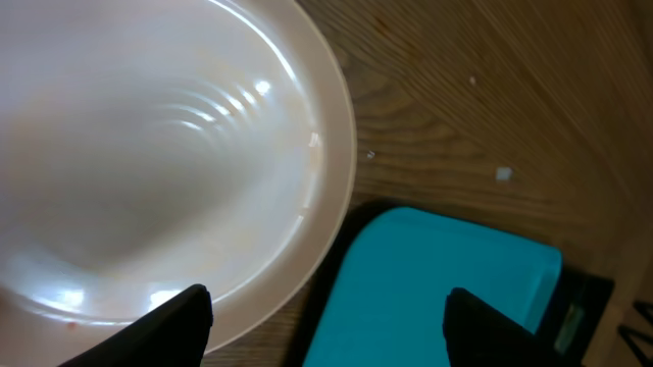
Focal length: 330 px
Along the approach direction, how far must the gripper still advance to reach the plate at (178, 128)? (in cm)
Approx. 8.7 cm.
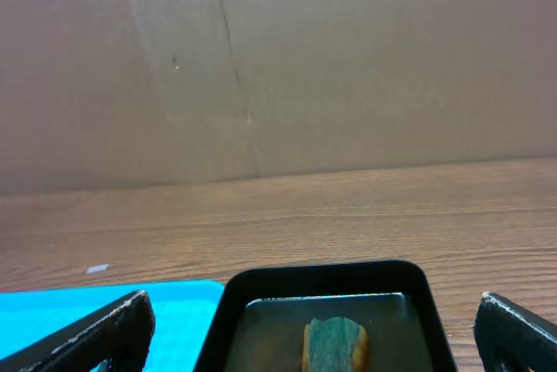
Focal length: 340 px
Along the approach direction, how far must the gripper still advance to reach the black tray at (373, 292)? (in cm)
Approx. 19.3 cm.
